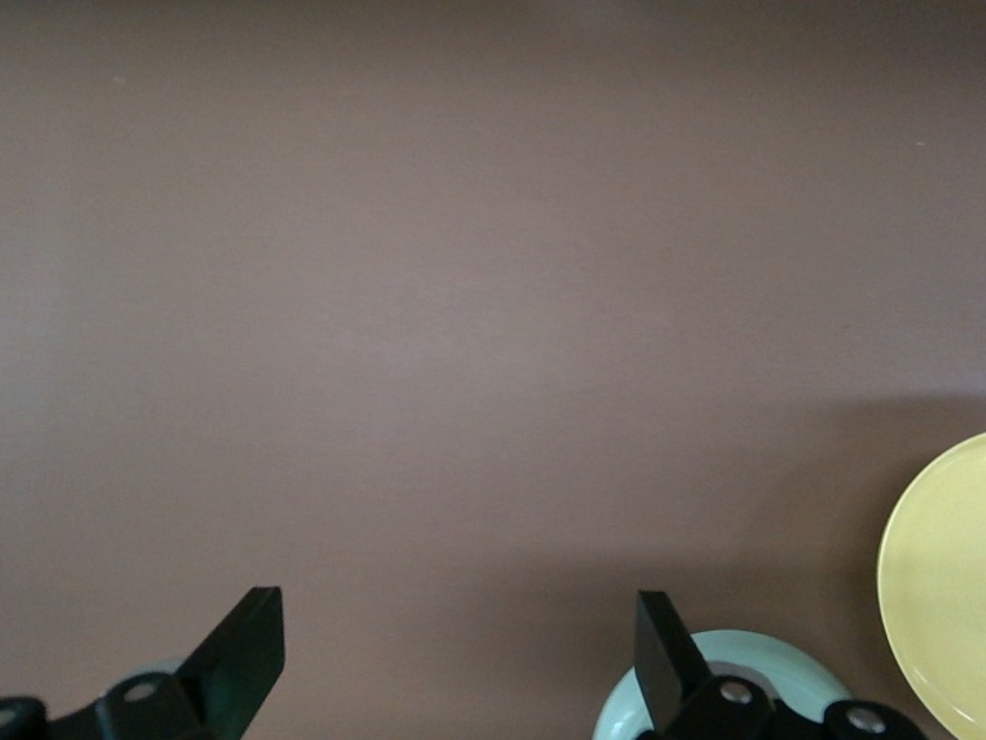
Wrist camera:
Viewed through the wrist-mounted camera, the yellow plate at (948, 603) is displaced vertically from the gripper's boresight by 99 mm down.
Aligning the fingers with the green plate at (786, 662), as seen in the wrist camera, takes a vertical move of 130 mm down.
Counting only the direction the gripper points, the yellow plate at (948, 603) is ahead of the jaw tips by 203 mm.
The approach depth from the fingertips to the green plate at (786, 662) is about 189 mm.
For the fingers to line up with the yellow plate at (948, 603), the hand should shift 295 mm to the right.
